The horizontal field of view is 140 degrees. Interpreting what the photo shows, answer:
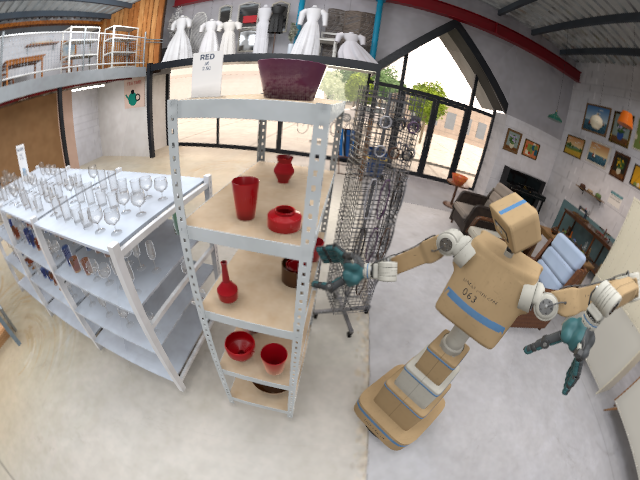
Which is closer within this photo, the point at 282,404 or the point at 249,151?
the point at 282,404

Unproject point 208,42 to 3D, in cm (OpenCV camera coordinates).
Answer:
(-262.7, -465.3, 452.7)

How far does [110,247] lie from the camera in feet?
2.676

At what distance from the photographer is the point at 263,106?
1.820 feet

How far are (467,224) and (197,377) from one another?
165.92 inches

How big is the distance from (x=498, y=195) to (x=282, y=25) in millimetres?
5607

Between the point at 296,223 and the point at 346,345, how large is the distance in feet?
5.362

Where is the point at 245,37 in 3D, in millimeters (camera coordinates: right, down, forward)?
(-1853, -5036, 4950)

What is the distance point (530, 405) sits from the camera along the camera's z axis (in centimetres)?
148.6

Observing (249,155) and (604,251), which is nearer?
(604,251)

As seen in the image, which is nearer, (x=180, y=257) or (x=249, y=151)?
(x=180, y=257)

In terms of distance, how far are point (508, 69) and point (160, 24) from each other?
8901mm

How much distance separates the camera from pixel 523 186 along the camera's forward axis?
5.549 meters

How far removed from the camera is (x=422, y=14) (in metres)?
4.164

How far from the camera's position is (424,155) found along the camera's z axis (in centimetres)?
658.3

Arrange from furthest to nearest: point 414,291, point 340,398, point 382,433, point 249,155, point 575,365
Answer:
1. point 249,155
2. point 414,291
3. point 340,398
4. point 382,433
5. point 575,365

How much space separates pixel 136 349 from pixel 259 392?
1015 millimetres

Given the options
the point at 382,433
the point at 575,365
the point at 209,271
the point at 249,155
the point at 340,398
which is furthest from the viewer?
the point at 249,155

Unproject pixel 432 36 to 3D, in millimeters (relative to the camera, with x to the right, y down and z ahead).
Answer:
(2619, -4737, 4386)

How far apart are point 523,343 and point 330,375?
221.3 cm

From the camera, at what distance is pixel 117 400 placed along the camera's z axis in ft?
4.095

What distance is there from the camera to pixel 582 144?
4.005m

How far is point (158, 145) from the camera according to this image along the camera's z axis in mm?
6895
